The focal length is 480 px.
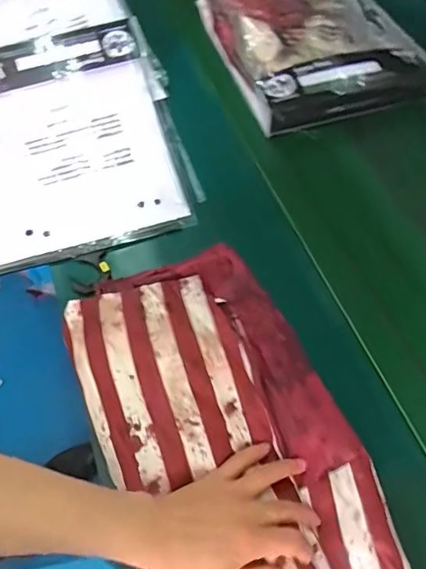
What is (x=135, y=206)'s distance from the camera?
0.71 metres

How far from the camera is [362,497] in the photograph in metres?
0.47

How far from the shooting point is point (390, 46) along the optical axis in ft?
2.67

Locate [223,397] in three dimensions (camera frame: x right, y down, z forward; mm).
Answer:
(11, 120, 507)

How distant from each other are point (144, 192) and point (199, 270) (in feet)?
0.60

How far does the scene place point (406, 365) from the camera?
65.5 cm

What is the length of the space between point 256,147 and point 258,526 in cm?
50.4

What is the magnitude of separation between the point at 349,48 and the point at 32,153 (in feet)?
1.83

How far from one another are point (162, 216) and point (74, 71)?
1.061 feet

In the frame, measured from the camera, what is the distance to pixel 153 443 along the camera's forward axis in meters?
0.47

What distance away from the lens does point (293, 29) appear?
80.7 centimetres

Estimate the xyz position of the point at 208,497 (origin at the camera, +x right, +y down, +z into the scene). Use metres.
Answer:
(-0.004, 0.194, 0.437)

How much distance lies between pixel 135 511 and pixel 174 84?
78.3 cm

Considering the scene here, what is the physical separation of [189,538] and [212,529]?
22 millimetres

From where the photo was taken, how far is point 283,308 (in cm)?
74.9

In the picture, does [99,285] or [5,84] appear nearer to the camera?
[99,285]

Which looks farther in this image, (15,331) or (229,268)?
(15,331)

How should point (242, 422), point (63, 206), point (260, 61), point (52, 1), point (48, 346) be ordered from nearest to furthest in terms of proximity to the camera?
1. point (242, 422)
2. point (63, 206)
3. point (260, 61)
4. point (52, 1)
5. point (48, 346)

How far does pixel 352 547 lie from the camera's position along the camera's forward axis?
0.45 meters

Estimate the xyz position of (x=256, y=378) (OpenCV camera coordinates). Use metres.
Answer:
(0.048, 0.102, 0.522)

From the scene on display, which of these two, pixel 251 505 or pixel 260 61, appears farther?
pixel 260 61

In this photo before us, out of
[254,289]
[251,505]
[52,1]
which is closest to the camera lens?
[251,505]

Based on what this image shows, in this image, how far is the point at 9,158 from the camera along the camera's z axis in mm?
753
